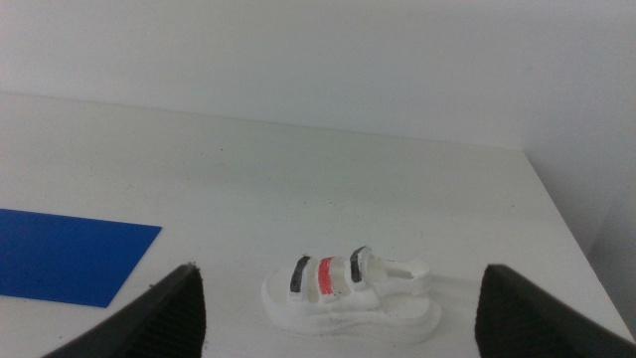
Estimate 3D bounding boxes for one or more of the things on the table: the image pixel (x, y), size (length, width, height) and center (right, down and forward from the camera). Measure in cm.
white shoe: [364, 293]; [12.8, 4.4, 5.2]; [2.5, 7.8, 31.9] cm

